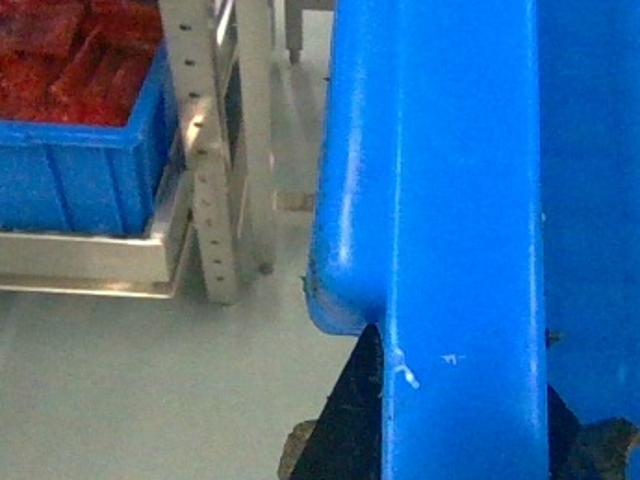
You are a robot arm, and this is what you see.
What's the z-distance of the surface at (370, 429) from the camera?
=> 6.9 cm.
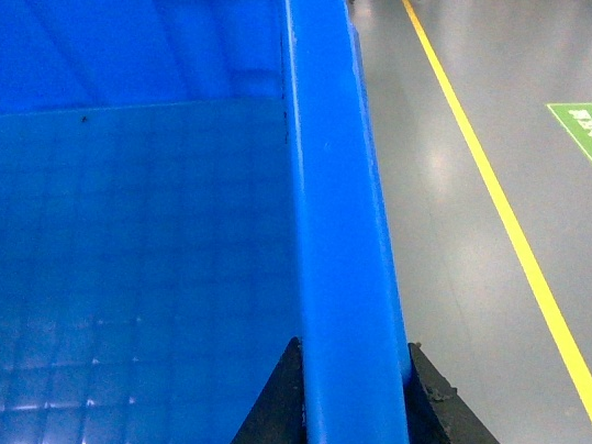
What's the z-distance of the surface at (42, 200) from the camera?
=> 27.4 cm.
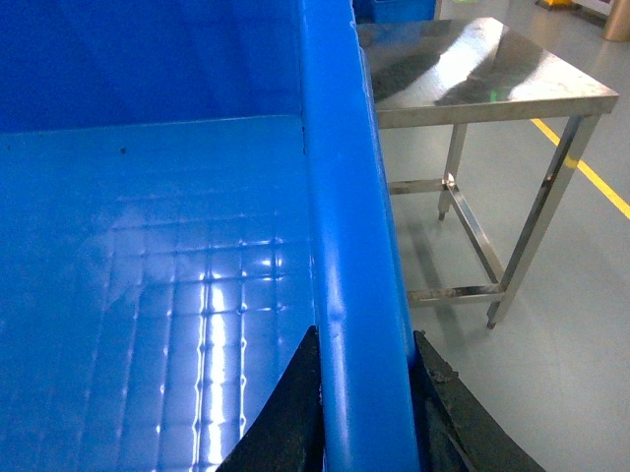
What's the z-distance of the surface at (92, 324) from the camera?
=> 23.4 cm.
